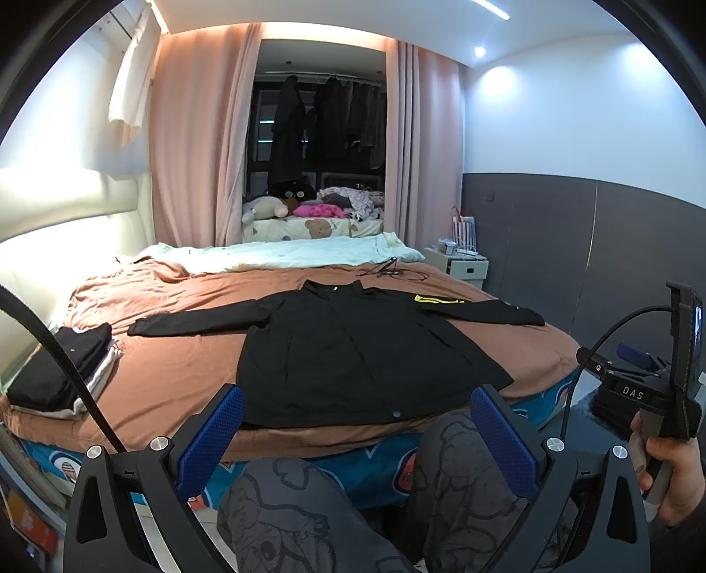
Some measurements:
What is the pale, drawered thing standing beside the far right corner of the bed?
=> It's a small bedside cabinet.
The point at x=182, y=337 is how far from the camera?
=> ~59.0 centimeters
Estimate how far from the lens the matte black jacket seen at x=353, y=353 is.
=> ~57.8 centimeters
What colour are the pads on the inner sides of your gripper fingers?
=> The pads on my gripper fingers are dark blue.
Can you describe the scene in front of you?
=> I'm in a bedroom, facing a bed with a black jacket spread out flat on it and a small stack of folded clothes to the left. Behind the bed are pink curtains on either side of a window area with dark clothes hanging up and soft toys below them. Someone in dark grey patterned trousers is sitting at the near side, and a hand on the right is holding a black device.
What's the spatial distance between the point at x=363, y=195 and the point at x=572, y=177?
=> ~160.8 centimeters
In this image, is the point at x=572, y=177 over 70 centimeters away from the camera? (Y/N)
=> Y
